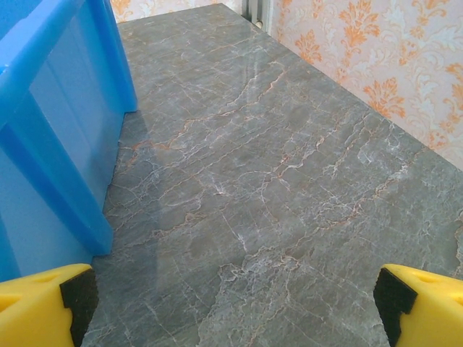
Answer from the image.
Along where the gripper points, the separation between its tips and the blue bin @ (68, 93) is 2.9 inches.
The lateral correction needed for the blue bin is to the left.
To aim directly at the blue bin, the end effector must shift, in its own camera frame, up.
